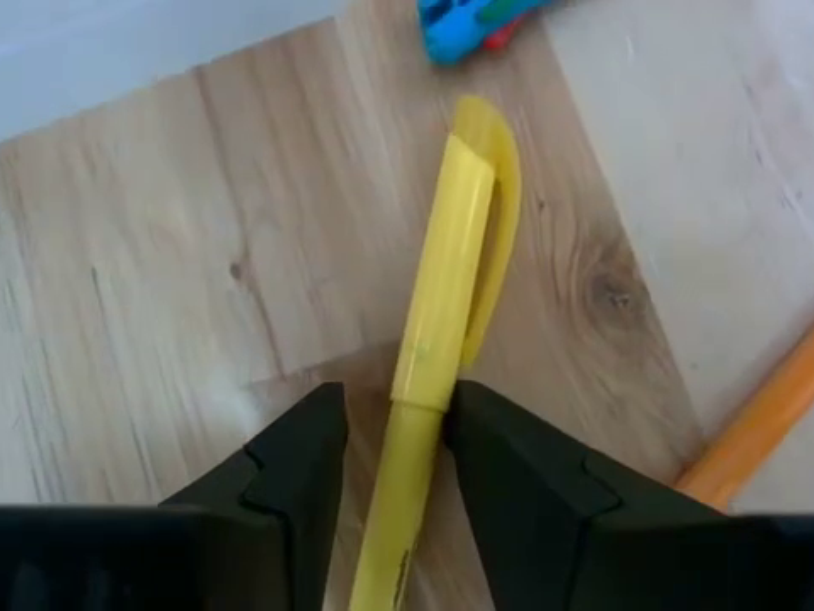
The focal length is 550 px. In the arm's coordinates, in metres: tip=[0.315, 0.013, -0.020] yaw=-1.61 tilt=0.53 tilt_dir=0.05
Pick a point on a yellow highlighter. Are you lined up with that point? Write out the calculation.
Yellow highlighter: at (446, 323)
Going straight down, the gripper lands at: (402, 407)
Error right in the picture ≈ 0.007 m
Error up in the picture ≈ 0.014 m
Picture right, in the arm's axes = (cos(yaw), sin(yaw)) = (cos(-1.61), sin(-1.61)) = (-0.039, -0.999)
Picture up, in the arm's axes = (-sin(yaw), cos(yaw)) = (0.999, -0.039)
Move = error right × picture right + error up × picture up = 0.007 × (-0.039, -0.999) + 0.014 × (0.999, -0.039) = (0.014, -0.008) m
New position = tip + move = (0.315, 0.013) + (0.014, -0.008) = (0.329, 0.005) m
Distance to move = √(0.014² + (-0.008)²) = 0.016 m
Lined up (within 0.02 m)? 0.016 < 0.02, so yes
